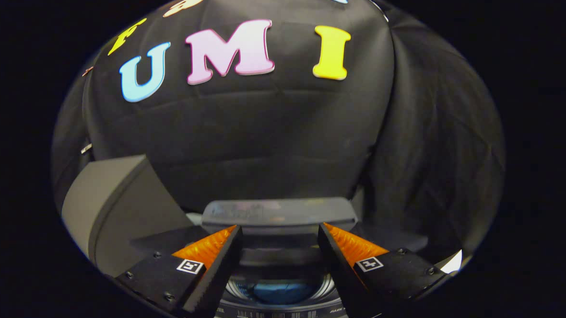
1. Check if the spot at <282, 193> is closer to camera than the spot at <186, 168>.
Nope.
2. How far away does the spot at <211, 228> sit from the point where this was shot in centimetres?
29.5 centimeters.
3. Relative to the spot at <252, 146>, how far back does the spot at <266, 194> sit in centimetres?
18.4 centimeters.
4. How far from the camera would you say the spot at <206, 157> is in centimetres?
71.4 centimeters.
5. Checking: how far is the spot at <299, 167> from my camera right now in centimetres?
81.2 centimeters.
